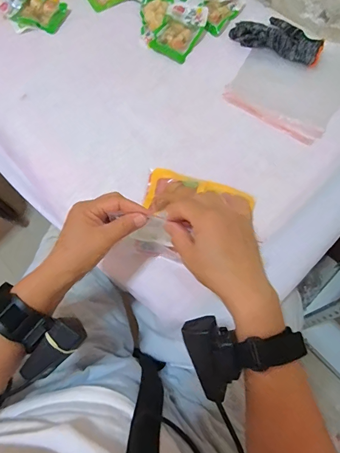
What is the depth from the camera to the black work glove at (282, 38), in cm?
64.1
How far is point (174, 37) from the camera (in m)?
0.625
